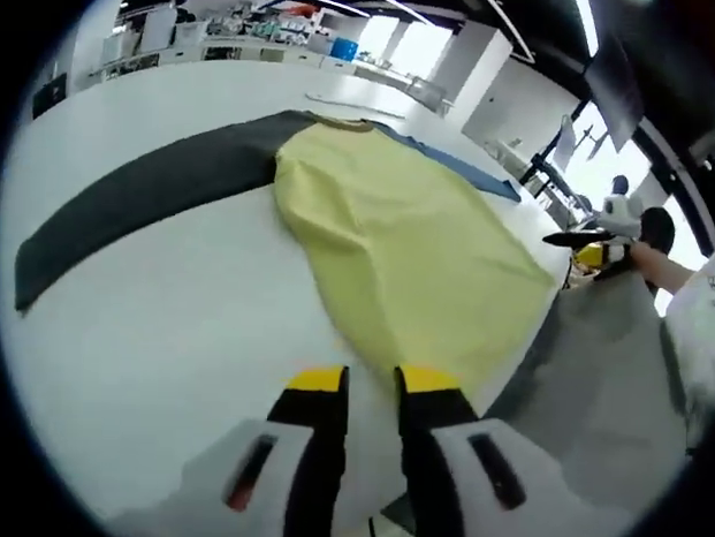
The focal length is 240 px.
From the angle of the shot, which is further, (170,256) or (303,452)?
(170,256)

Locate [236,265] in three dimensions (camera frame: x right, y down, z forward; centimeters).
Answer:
(-8.1, -0.2, 14.9)

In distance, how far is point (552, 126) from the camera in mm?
2934

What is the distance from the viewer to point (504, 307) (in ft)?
0.737

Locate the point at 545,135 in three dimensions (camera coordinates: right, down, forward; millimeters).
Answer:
(3634, -2604, 3130)

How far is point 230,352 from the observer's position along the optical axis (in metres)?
0.115

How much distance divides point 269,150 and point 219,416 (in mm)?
259

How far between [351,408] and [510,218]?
460mm

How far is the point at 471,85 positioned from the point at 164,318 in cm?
503.3

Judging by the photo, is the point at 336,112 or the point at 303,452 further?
the point at 336,112

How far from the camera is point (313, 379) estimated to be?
0.101 m

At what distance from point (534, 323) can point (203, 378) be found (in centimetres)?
32.1

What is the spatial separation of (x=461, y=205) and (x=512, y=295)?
6.05 inches

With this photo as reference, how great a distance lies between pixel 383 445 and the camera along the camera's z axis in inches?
4.35

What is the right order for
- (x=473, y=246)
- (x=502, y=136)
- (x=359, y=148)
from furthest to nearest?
1. (x=502, y=136)
2. (x=359, y=148)
3. (x=473, y=246)

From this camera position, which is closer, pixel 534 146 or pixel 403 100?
pixel 403 100

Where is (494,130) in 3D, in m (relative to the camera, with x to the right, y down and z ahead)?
(2.847, -2.897, 3.902)

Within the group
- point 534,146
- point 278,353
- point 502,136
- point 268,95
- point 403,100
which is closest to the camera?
point 278,353

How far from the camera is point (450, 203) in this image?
0.318 meters

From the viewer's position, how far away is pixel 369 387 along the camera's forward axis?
13.1 centimetres

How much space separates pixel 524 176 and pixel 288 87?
3.466ft

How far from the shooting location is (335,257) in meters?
0.179

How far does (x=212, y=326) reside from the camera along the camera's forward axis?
0.119 meters
